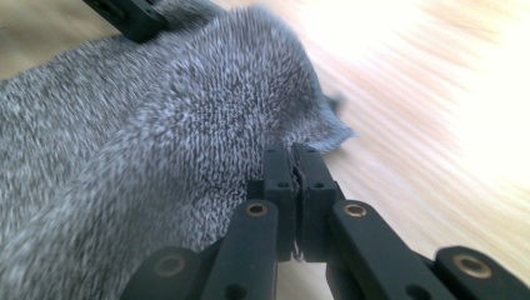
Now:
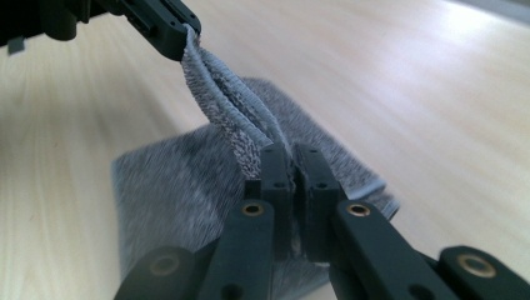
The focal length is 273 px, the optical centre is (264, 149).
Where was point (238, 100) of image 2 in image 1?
moved
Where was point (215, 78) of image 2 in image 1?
moved
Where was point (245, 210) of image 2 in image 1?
on the gripper
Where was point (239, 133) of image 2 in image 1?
moved
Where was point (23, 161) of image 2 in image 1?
out of view
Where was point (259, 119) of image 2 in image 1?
moved
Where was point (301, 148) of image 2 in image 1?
on the gripper
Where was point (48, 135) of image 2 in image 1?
out of view
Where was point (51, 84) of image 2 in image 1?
out of view
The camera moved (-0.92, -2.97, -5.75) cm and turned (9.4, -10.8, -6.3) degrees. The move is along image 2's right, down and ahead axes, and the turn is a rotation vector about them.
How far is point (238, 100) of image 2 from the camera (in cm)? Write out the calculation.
Match in image 1: it moved, so can't triangulate
Depth ~ 12.4 cm
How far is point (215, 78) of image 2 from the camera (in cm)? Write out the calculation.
Match in image 1: it moved, so can't triangulate
Depth ~ 13.5 cm
